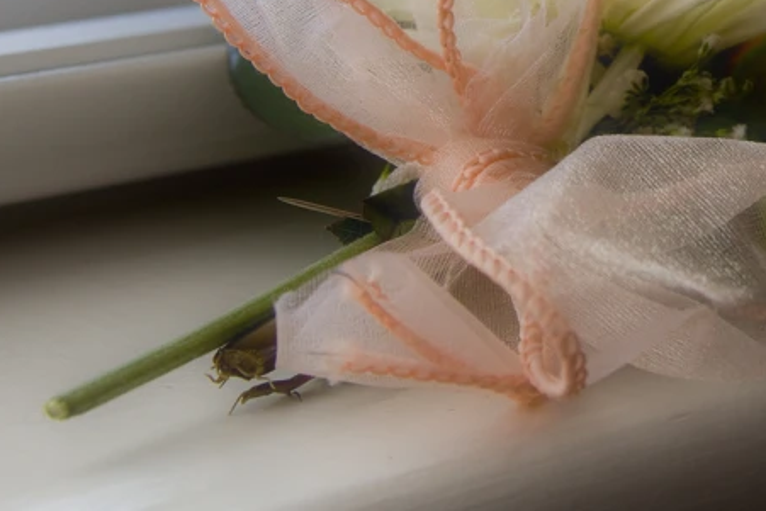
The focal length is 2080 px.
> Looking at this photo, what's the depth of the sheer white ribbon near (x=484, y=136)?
Roughly 30.8 centimetres
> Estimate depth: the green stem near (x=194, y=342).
Roughly 29.5 centimetres
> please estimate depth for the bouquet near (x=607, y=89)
Roughly 32.5 centimetres
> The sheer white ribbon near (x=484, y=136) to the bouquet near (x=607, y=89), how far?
Roughly 2.5 centimetres
